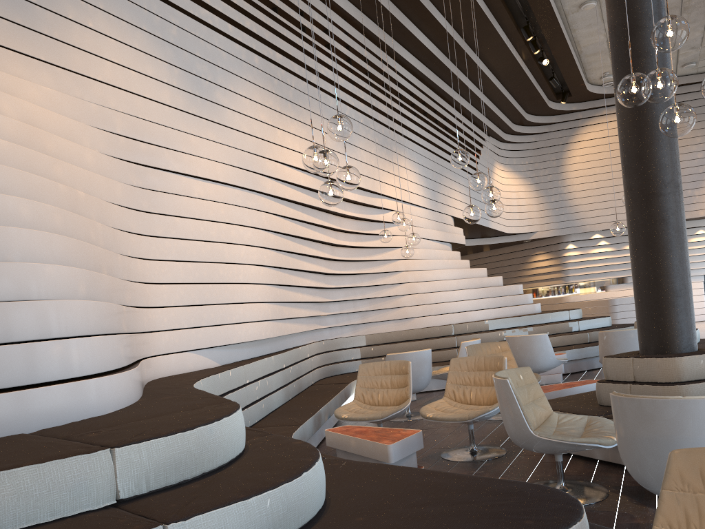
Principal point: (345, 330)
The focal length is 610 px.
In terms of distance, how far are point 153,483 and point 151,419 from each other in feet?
1.45

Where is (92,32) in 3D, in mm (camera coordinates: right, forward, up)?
(-1780, 4273, 2098)

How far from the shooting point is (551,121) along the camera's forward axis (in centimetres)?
1562

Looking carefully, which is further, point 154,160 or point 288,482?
point 154,160

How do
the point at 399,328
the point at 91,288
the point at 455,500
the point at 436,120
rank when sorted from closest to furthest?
1. the point at 455,500
2. the point at 91,288
3. the point at 399,328
4. the point at 436,120

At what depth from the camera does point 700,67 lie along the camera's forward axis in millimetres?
14381

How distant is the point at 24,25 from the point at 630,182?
417cm

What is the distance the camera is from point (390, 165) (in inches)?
353

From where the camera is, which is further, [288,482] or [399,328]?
[399,328]

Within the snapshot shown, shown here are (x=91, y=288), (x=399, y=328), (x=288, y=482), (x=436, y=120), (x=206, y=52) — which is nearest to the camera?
(x=288, y=482)

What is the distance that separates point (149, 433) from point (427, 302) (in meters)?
7.76

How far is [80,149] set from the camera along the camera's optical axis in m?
3.94

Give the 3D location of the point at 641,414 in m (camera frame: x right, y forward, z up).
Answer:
(1.23, 2.53, -0.35)

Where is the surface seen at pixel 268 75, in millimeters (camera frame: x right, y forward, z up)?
(-788, 6247, 2621)

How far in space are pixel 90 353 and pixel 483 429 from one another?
4.05m

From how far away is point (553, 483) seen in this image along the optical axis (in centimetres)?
387

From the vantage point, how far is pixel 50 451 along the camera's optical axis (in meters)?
1.84

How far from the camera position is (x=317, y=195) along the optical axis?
23.4 feet

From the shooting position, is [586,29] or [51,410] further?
[586,29]

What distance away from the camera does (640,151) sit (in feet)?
13.9

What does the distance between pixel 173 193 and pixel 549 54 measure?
1044cm

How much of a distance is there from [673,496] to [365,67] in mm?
8161

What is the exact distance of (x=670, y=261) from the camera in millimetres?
4216
